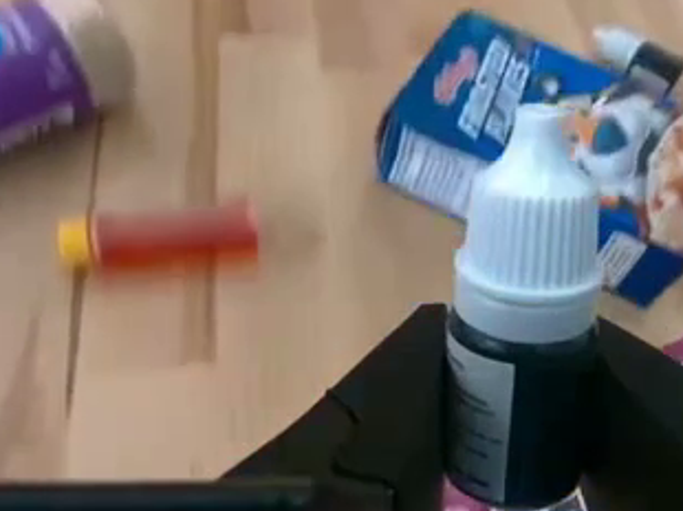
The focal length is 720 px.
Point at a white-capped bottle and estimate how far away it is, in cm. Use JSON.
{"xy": [525, 261], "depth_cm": 7.9}
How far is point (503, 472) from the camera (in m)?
0.086
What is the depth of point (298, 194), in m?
0.281
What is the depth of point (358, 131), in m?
0.305
